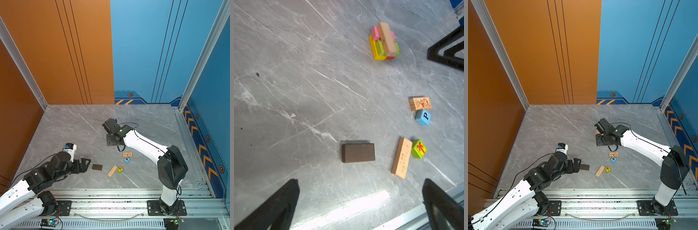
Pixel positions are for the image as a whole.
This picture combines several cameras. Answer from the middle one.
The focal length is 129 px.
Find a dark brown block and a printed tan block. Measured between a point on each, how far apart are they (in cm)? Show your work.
Dark brown block: pixel (358, 153), depth ≈ 23.2 cm
Printed tan block: pixel (420, 103), depth ≈ 33.1 cm
Difference across the image ≈ 17.9 cm
Depth difference = 33.1 - 23.2 = 9.9 cm
Distance = sqrt(difference across the image^2 + depth difference^2) = sqrt(17.9^2 + 9.9^2) = 20.5 cm
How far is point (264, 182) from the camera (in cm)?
18.0
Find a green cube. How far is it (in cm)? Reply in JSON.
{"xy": [418, 149], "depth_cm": 28.5}
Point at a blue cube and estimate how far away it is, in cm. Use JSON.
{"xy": [423, 117], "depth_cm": 31.7}
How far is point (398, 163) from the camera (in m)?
0.26
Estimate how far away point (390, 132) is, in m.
0.29
